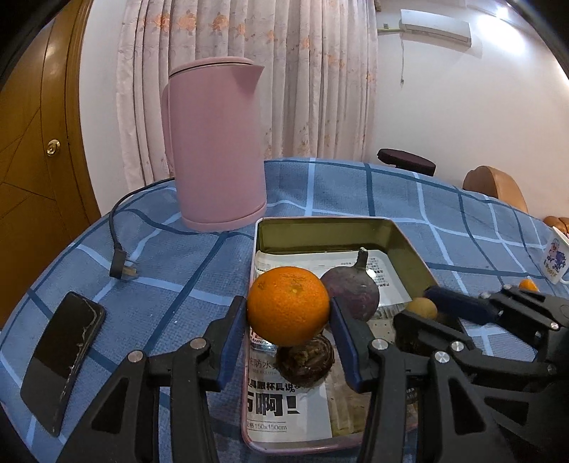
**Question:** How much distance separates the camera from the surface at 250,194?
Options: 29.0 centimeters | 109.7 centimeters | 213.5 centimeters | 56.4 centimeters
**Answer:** 29.0 centimeters

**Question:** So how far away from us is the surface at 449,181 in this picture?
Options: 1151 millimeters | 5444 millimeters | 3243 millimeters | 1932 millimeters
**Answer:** 1932 millimeters

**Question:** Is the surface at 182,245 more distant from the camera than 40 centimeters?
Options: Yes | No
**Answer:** No

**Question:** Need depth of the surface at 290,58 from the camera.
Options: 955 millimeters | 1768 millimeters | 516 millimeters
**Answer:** 955 millimeters

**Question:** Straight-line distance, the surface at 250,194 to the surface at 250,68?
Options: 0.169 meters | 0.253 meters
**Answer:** 0.169 meters

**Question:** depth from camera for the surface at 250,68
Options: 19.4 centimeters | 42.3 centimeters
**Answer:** 19.4 centimeters

